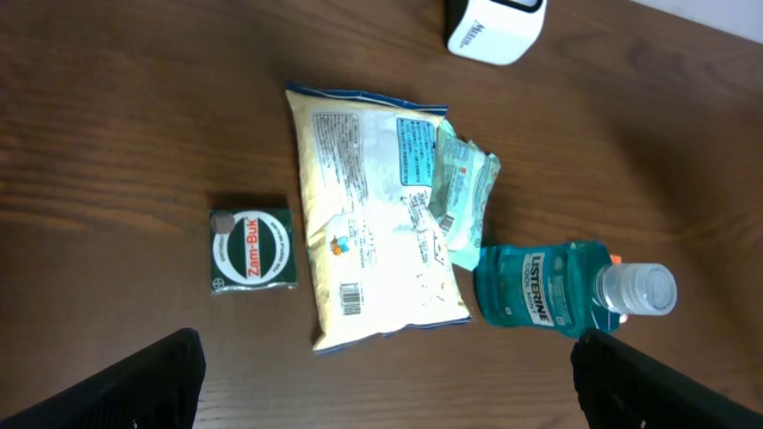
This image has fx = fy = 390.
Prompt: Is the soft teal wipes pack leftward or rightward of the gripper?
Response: right

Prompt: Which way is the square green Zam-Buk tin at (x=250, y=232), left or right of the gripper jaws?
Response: left

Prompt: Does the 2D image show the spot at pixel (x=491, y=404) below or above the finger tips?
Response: below

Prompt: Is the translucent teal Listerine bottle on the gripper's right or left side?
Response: right

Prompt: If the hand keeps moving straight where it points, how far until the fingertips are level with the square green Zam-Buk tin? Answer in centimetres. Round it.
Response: 19 cm

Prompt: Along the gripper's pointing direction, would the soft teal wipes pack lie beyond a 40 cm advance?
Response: no

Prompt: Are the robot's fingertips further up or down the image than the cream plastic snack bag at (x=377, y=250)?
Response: down

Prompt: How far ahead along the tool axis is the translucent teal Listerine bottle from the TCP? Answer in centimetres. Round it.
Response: 16 cm

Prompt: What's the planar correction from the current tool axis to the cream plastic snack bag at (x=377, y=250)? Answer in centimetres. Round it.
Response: left: 1 cm / down: 9 cm

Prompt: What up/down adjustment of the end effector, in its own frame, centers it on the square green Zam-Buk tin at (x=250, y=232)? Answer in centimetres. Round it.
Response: down: 7 cm

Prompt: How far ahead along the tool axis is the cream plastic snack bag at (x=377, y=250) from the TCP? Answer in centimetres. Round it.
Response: 19 cm

